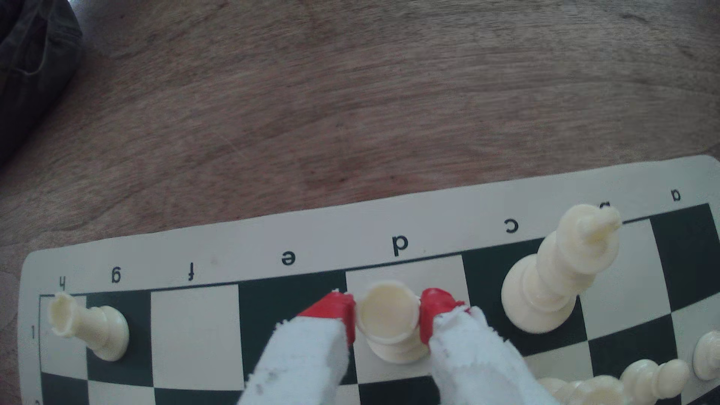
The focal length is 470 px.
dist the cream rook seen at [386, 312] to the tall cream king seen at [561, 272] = 4.6 cm.
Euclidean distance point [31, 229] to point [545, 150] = 24.4 cm.
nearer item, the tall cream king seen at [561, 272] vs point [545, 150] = The tall cream king seen at [561, 272].
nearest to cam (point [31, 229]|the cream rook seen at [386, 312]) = The cream rook seen at [386, 312].
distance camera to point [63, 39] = 19.1 cm.
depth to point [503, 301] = 13.7 cm.
